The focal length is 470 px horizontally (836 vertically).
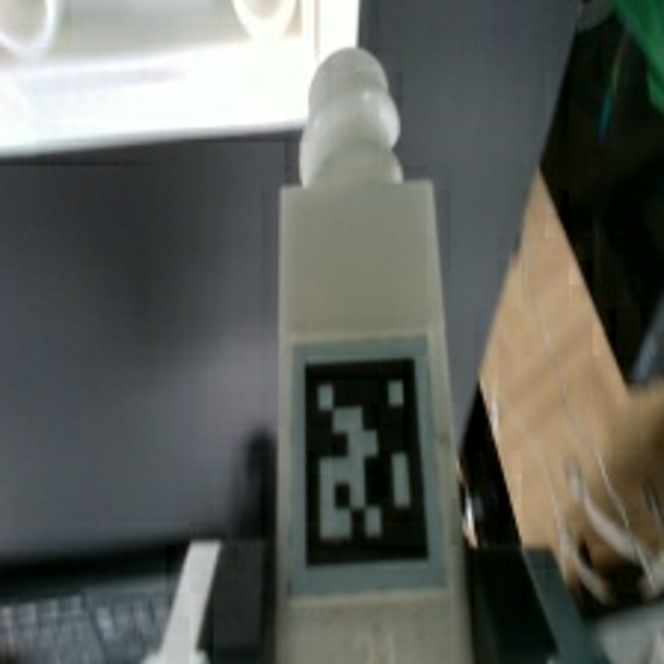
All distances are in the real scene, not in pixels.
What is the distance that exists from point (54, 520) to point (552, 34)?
47.1 centimetres

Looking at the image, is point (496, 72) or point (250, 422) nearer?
point (496, 72)

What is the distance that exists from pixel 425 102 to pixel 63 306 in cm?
26.2

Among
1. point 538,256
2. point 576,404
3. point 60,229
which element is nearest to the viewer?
point 60,229

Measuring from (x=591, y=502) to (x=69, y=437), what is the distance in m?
2.367

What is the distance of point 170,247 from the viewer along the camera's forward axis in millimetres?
323

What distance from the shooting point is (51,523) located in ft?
1.442

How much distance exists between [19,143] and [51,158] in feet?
0.114

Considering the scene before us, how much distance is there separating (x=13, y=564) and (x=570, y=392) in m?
1.814

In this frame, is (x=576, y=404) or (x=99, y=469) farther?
(x=576, y=404)

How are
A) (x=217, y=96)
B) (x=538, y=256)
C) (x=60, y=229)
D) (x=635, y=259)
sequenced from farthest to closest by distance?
(x=538, y=256)
(x=635, y=259)
(x=60, y=229)
(x=217, y=96)

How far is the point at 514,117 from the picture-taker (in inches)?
12.65

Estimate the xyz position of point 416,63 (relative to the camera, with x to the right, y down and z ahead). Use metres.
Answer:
(0.050, -0.092, 0.292)

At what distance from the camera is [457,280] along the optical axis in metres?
0.383

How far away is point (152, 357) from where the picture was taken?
36.6 cm

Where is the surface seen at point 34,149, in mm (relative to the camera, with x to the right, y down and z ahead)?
(-162, -53, 251)

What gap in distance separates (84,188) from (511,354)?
1.521 metres

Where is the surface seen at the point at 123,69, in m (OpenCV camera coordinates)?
(-0.108, -0.073, 0.237)

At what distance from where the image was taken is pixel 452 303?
39.4 centimetres

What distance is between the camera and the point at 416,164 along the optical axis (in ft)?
1.068

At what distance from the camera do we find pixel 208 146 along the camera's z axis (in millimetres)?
295

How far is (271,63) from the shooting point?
250 millimetres

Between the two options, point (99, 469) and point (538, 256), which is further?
point (538, 256)
